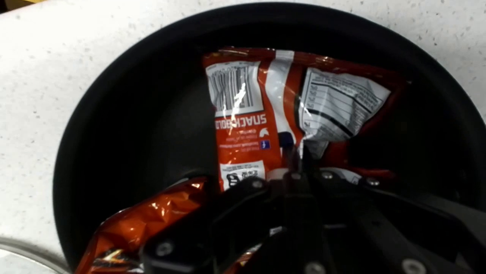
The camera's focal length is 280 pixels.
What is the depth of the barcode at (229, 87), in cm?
16.8
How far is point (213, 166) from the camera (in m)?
0.230
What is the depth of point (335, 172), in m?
0.127
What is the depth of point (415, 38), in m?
0.194
